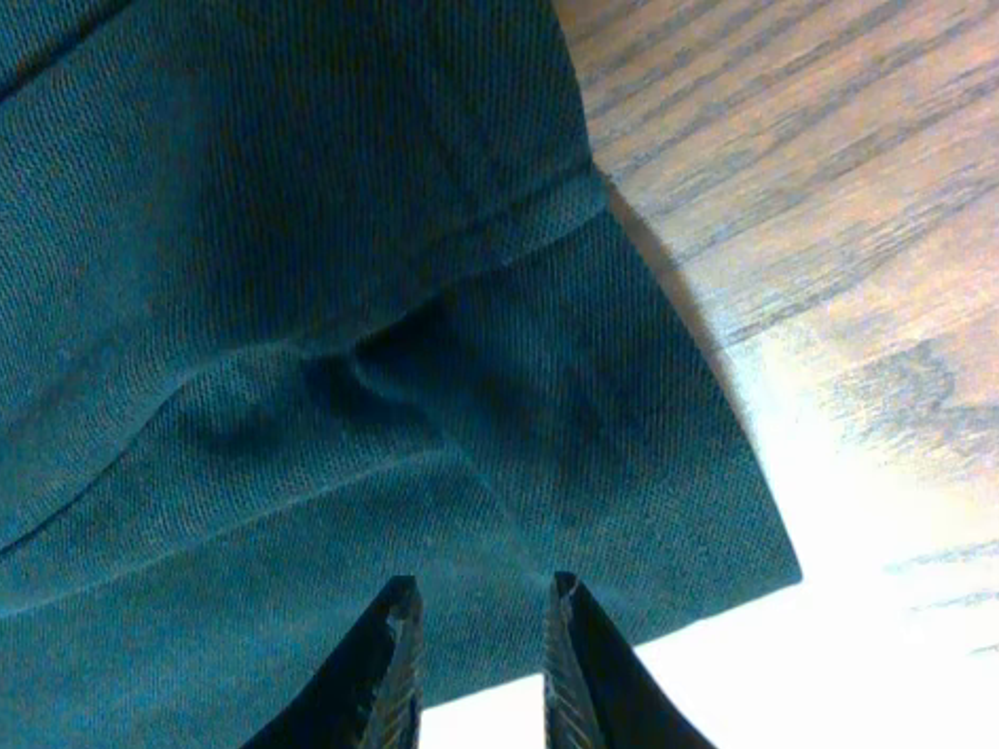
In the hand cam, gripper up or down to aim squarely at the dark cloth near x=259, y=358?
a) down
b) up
b

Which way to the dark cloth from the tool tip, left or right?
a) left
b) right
a

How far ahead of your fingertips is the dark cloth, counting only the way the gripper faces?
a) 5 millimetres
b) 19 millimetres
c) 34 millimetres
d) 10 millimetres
c

